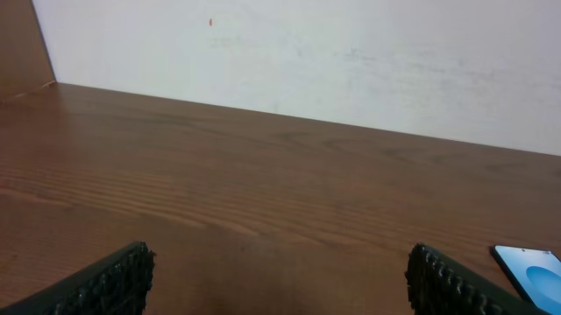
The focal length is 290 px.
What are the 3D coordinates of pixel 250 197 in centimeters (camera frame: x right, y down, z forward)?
(-4.2, 5.1, 37.4)

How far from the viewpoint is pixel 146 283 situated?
0.304ft

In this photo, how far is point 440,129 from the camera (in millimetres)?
609

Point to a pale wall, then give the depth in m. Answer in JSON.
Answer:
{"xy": [306, 60], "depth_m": 0.556}

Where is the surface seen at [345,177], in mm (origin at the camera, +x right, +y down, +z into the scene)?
(98, 30, 443)

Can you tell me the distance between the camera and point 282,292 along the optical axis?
0.264 metres

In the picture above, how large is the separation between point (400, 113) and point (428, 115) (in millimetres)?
59

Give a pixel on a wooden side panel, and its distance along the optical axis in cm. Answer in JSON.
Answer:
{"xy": [21, 44], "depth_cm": 54.3}

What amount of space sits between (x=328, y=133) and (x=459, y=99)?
0.276m

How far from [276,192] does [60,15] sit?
0.563m

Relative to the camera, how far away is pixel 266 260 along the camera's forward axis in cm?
29.3

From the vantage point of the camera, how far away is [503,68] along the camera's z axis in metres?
0.537

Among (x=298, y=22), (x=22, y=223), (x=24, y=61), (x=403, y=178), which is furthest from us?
(x=24, y=61)

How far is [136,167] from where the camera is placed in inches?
15.68

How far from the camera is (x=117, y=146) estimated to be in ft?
1.438

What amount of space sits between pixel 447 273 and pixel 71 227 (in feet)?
1.150

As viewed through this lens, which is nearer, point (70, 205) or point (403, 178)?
point (70, 205)

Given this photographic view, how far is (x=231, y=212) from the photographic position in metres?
0.346

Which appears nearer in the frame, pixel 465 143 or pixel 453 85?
pixel 453 85
